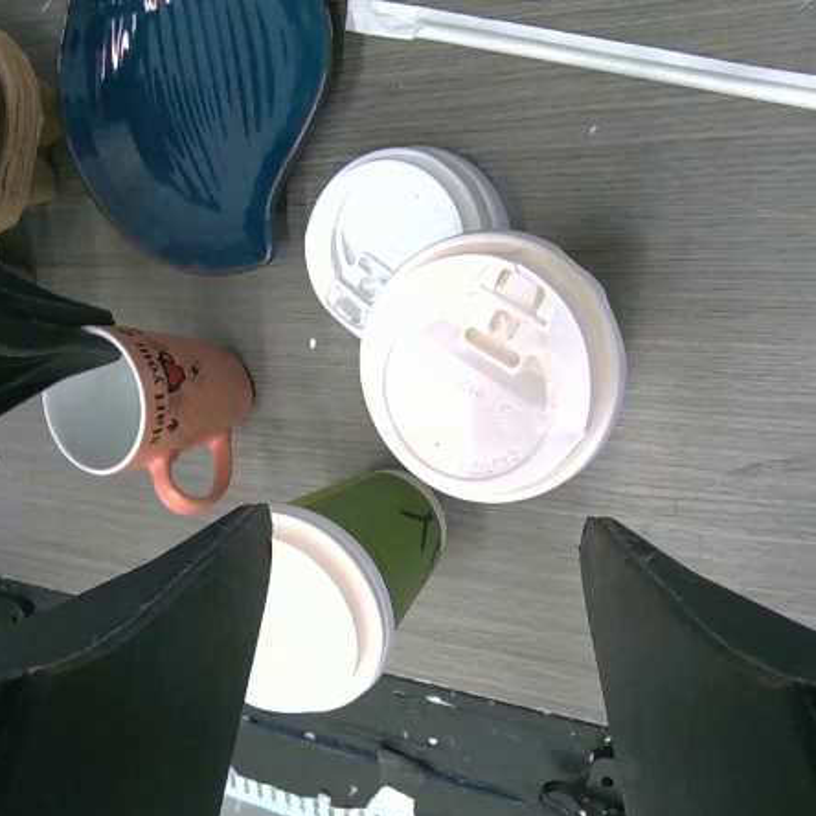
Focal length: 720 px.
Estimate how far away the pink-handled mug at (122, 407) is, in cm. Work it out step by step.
Physical span ≈ 8.8 cm
Edge pixels: (52, 387), (230, 439)
Apparent span = √((230 - 52)² + (439 - 387)²) = 185 px
Depth = focal length × physical span / apparent span = 720 × 8.8 / 185 = 34.2 cm
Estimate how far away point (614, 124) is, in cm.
30.2
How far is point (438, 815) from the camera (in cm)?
42.7
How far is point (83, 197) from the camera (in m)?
0.415
